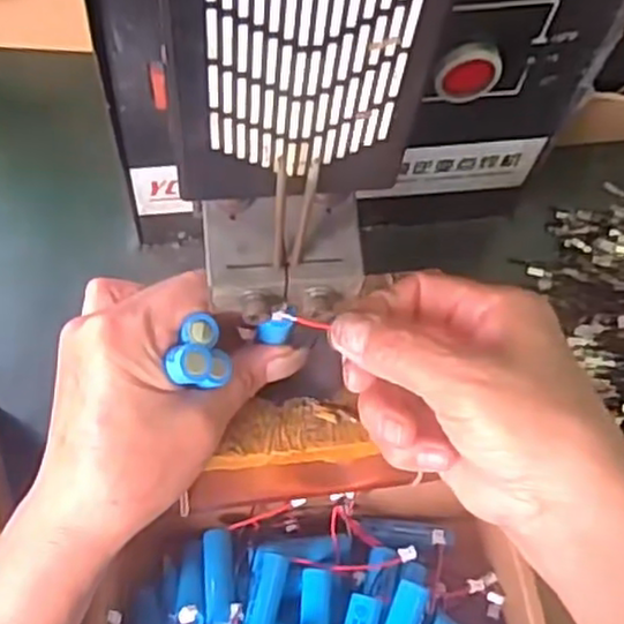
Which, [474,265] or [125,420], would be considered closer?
[125,420]

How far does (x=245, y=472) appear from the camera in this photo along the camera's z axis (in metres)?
0.331

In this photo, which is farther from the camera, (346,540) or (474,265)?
(474,265)

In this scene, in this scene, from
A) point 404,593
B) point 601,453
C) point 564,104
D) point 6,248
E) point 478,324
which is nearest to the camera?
point 601,453

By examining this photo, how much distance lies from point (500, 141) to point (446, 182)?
0.035 meters

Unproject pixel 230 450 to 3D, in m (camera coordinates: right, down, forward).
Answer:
(-0.035, 0.058, 0.317)

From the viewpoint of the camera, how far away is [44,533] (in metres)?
0.263

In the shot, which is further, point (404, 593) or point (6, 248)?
point (6, 248)

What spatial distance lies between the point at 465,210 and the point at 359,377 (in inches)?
9.06

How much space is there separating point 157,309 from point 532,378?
0.426 ft

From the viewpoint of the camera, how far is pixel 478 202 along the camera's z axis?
49.8 cm

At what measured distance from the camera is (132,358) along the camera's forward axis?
0.265 meters

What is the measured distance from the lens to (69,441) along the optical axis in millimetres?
267

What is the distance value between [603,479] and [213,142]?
16.3 cm

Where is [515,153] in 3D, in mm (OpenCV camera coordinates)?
(107, -82, 452)

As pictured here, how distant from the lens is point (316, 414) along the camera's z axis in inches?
12.86

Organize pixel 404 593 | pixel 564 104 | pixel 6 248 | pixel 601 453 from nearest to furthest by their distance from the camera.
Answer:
pixel 601 453
pixel 404 593
pixel 564 104
pixel 6 248

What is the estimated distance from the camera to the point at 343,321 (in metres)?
0.291

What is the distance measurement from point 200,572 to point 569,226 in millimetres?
308

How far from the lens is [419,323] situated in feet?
1.009

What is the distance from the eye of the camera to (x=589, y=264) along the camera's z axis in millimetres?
463

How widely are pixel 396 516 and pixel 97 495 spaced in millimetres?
177

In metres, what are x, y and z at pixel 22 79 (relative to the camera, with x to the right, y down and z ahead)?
(-0.199, -0.157, 0.537)
